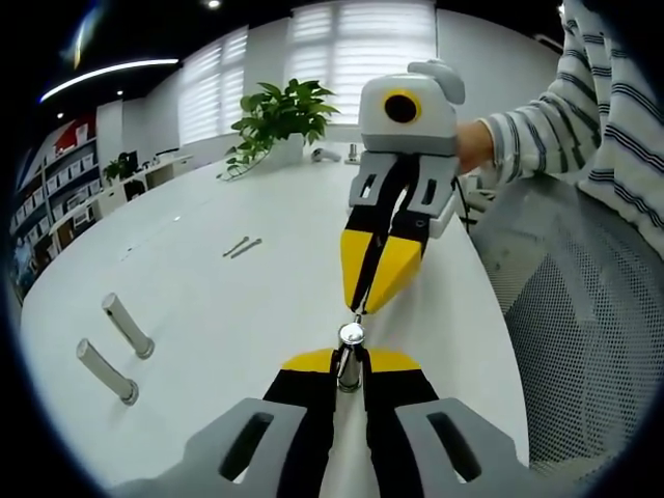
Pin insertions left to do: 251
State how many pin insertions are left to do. 251 pin insertions
What is the depth separation between the spot at pixel (357,249) and the spot at pixel (306,75), the farther of the two? Tell me briefly. Around 177.4 cm, I think.
Report the depth value at the spot at pixel (359,383). Tell me briefly. Estimated at 13.4 cm.
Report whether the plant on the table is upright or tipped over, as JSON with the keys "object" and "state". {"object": "plant", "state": "upright"}
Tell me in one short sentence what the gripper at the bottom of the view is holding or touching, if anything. It has a shiny metal cylinder between its black and yellow fingertips.
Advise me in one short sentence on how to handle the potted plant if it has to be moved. Lift it by its pot with a steady grip, keeping it upright and clear of the trailing leaves.
